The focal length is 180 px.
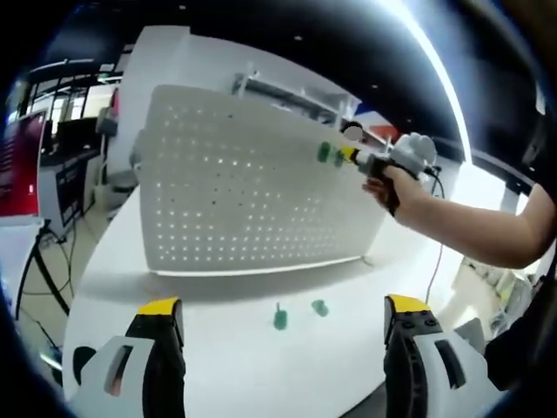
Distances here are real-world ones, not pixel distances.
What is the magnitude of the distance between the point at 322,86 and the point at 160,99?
11.178 ft

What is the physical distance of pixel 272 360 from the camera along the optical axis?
9.34 inches

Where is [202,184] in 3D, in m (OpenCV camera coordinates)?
(-0.136, -0.050, 0.296)

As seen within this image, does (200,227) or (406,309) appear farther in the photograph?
(200,227)

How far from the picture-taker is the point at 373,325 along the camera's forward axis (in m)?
0.344

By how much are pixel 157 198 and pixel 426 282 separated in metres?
0.924

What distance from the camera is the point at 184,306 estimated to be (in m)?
0.287

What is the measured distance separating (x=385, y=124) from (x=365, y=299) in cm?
468.5

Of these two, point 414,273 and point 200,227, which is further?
point 414,273

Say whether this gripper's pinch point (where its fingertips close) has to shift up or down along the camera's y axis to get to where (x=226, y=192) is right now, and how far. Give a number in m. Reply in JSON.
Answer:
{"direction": "up", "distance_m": 0.088}

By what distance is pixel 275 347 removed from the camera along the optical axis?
10.39 inches

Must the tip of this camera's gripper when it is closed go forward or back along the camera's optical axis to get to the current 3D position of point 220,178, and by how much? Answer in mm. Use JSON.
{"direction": "forward", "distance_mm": 183}

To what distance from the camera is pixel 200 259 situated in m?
0.359

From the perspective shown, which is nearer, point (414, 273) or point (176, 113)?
point (176, 113)

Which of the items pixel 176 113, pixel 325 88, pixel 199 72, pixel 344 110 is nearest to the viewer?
pixel 176 113

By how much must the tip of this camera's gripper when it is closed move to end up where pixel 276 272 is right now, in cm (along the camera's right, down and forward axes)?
(-1.1, 10.4, 34.3)

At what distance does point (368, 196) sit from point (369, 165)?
23.5 cm

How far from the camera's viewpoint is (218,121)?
0.261m

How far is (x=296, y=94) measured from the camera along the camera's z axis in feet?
6.863

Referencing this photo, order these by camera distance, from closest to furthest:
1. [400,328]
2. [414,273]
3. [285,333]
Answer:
[400,328] → [285,333] → [414,273]

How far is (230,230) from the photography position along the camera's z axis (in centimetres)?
36.1

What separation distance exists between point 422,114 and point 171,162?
4.388 m

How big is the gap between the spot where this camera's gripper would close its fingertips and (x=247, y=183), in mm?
242

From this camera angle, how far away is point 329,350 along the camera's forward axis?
271 mm

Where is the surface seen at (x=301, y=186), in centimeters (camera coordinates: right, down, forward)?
(4.3, -5.6, 38.9)

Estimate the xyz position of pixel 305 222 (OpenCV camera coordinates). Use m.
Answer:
(0.059, 0.023, 0.441)

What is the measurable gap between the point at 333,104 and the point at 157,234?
3.293m
